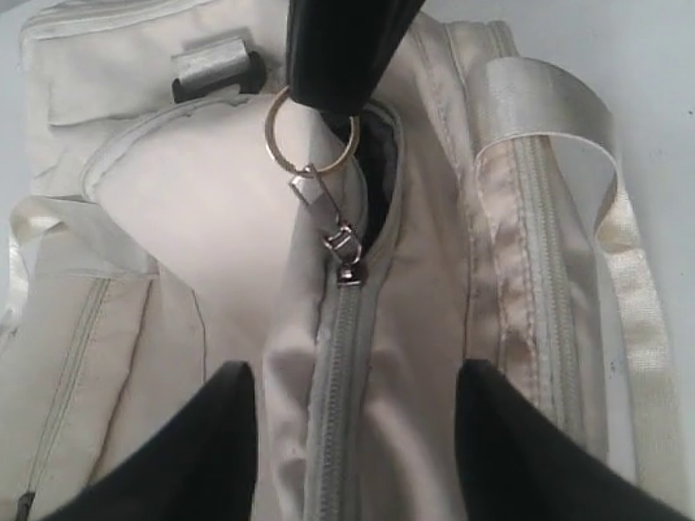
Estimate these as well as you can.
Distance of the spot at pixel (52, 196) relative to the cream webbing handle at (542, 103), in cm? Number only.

31.0

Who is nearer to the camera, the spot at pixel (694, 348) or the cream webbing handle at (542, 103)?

cream webbing handle at (542, 103)

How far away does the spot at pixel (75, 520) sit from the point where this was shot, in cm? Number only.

7.2

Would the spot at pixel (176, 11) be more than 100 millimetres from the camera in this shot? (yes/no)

yes

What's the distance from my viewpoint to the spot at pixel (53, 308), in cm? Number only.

41.1

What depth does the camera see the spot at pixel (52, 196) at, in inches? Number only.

15.8

